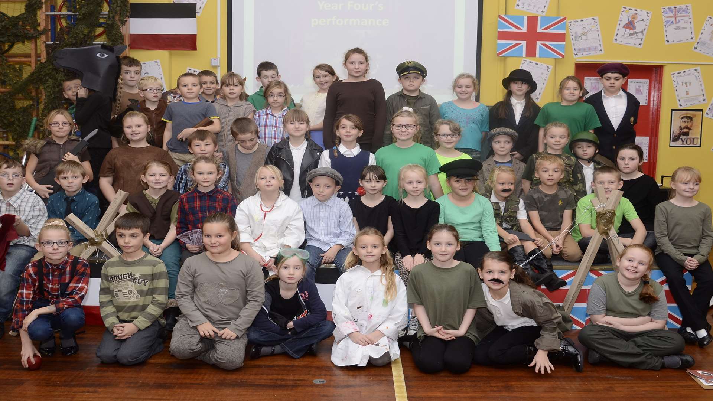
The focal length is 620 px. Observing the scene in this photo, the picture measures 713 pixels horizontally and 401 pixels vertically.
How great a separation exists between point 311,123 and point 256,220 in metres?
1.79

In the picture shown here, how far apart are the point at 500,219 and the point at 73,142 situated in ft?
11.6

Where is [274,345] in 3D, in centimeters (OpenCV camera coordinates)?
(-51, 89, 379)

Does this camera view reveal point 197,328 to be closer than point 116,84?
Yes

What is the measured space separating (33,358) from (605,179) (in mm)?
4046

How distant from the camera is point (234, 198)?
4824 mm

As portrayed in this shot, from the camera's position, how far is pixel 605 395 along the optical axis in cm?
323

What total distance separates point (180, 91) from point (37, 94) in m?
1.89

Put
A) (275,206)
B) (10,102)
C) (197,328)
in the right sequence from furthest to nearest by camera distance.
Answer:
1. (10,102)
2. (275,206)
3. (197,328)

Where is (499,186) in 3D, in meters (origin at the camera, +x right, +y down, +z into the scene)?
(1.08, -0.11, 4.68)

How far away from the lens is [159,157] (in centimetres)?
488

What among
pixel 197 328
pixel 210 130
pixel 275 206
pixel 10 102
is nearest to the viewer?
pixel 197 328

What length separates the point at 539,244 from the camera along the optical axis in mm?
4531

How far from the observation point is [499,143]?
17.0ft

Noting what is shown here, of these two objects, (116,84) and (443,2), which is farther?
(443,2)

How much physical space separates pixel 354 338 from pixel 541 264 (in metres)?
1.60

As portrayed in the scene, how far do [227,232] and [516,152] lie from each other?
9.67 ft

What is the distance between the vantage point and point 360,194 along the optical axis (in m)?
4.59

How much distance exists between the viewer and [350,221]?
445 centimetres

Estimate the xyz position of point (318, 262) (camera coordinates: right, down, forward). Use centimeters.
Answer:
(-27, 43, 432)

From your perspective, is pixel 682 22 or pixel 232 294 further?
pixel 682 22

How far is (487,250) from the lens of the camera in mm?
4332

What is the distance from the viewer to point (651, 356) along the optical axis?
3.63 meters
